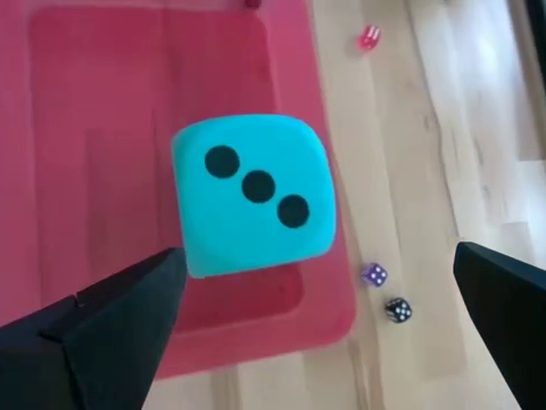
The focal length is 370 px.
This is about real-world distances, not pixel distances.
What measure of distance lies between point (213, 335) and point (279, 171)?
4.94 inches

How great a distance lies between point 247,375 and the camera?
0.247 metres

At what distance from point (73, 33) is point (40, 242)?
144 mm

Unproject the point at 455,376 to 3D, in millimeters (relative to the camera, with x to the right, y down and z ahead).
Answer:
(140, 131, 275)

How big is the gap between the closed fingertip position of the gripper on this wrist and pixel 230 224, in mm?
81

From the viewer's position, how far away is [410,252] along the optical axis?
0.935ft

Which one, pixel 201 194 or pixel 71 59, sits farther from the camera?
pixel 71 59

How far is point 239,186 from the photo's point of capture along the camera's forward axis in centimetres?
18.3

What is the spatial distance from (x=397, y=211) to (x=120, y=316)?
250 mm

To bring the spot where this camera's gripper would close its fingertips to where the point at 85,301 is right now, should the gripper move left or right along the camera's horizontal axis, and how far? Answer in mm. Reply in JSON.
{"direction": "left", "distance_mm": 53}

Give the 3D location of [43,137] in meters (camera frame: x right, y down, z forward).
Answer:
(-0.148, -0.044, 0.247)

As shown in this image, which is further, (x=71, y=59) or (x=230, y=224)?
(x=71, y=59)

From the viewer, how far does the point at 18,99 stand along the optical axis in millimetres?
247

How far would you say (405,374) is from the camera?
0.268 metres

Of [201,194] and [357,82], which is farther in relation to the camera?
[357,82]

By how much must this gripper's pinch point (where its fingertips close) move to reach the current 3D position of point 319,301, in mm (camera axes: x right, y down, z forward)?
(16, 51, 156)

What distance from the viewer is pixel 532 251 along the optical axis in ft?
1.010

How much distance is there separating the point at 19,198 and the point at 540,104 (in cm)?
43.6

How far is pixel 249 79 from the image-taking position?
28.2 centimetres

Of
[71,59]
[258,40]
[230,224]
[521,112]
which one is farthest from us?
[521,112]

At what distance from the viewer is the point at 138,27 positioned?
271 millimetres

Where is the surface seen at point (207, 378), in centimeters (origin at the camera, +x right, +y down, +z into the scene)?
(-4.2, 11.2, 24.2)

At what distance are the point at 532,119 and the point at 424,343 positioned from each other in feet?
0.769

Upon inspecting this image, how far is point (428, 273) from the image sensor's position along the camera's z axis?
285 millimetres

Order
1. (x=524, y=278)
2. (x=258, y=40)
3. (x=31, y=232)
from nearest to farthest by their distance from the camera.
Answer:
(x=524, y=278), (x=31, y=232), (x=258, y=40)

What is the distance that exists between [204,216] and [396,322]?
0.172 m

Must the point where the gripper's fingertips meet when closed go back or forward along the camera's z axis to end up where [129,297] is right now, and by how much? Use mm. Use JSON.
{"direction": "back", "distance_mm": 30}
